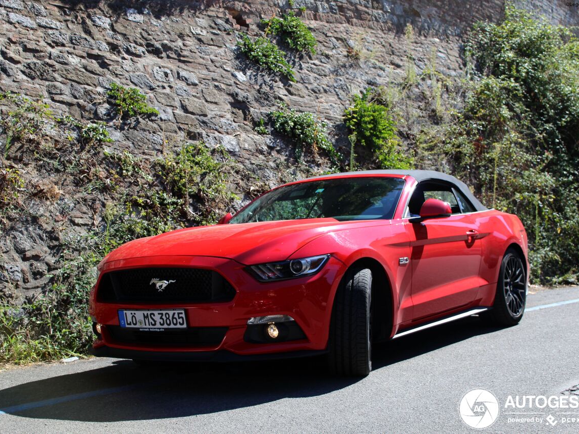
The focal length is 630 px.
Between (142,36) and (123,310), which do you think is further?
(142,36)

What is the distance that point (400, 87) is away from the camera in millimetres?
13189

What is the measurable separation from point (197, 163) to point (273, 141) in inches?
69.6

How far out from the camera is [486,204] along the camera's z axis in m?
12.4

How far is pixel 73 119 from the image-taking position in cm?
794

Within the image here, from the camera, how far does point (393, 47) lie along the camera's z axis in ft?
46.0

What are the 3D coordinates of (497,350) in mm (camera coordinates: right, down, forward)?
(1748, 1120, 5276)

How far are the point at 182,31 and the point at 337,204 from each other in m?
6.15

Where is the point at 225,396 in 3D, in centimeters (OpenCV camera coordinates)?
(-42, 118, 412)

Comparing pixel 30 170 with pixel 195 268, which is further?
pixel 30 170

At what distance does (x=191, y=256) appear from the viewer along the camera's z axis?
13.5 feet

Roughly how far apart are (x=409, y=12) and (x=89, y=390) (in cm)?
1283

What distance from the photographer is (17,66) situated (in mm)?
8006

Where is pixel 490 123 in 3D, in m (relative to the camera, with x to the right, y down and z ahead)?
(4.39, -2.04, 13.74)

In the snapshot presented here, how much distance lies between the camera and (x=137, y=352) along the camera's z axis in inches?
163

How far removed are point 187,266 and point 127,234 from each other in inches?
139

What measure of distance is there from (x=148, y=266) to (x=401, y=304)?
6.14 feet

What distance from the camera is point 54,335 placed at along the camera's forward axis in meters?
5.99

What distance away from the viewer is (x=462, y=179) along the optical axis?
12.6m

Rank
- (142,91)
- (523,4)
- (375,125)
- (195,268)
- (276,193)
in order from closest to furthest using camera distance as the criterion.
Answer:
(195,268) < (276,193) < (142,91) < (375,125) < (523,4)

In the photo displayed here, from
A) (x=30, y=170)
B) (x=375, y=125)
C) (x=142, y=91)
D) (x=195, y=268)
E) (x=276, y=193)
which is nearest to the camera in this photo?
(x=195, y=268)

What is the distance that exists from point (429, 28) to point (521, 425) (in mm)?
13328

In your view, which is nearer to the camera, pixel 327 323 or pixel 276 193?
pixel 327 323
